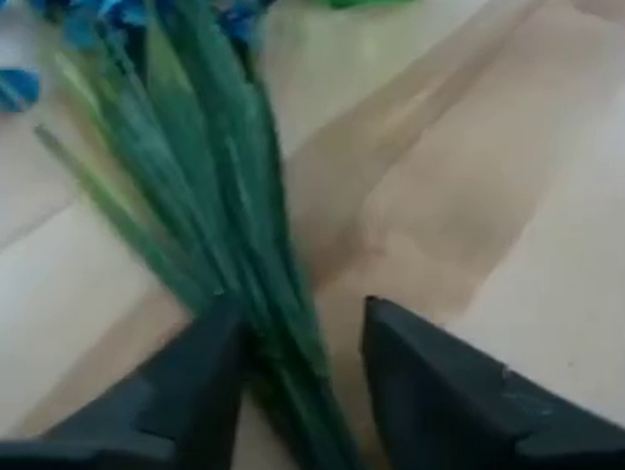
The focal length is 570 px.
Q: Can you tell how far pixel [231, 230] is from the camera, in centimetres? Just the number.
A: 12.0
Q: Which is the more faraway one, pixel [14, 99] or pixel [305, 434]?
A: pixel [14, 99]
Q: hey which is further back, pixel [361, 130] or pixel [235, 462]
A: pixel [361, 130]
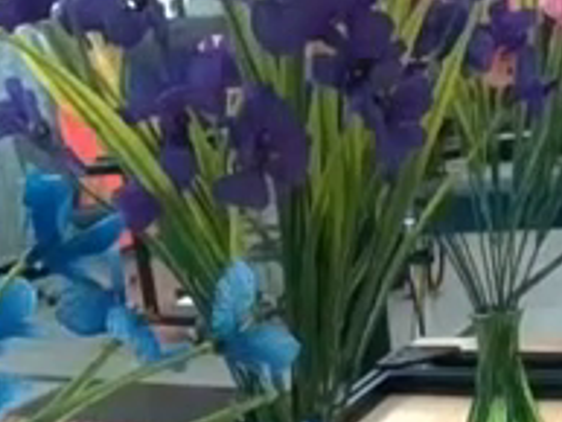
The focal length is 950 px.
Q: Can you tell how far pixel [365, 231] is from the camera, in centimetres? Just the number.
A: 30.4
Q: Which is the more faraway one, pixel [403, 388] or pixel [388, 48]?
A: pixel [403, 388]
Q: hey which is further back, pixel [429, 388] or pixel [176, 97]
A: pixel [429, 388]
